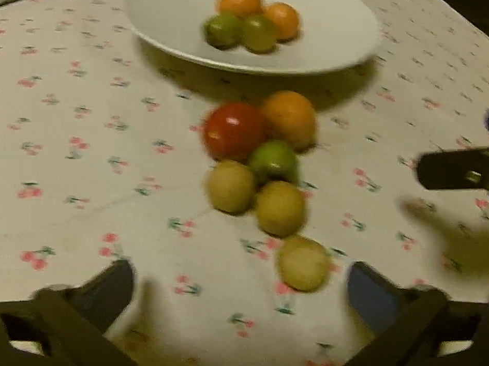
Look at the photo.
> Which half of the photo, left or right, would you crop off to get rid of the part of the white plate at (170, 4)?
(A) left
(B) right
A
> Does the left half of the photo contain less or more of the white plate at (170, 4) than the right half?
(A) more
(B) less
A
